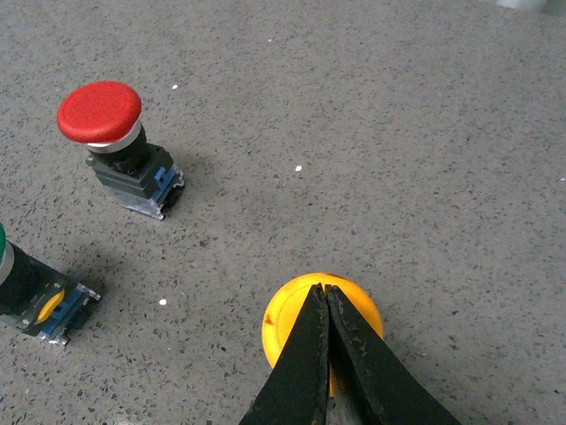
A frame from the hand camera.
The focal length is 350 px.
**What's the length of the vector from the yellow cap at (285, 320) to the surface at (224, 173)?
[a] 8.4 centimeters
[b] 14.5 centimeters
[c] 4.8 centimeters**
[b] 14.5 centimeters

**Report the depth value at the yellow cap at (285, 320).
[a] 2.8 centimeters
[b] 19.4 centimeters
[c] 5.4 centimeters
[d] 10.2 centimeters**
[d] 10.2 centimeters

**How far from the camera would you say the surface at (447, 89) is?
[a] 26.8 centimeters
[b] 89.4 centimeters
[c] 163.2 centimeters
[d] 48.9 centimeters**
[a] 26.8 centimeters

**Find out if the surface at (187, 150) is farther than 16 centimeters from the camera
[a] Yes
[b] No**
[a] Yes

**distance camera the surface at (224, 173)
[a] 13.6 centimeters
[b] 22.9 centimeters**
[b] 22.9 centimeters

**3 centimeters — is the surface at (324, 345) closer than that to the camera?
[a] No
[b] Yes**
[a] No

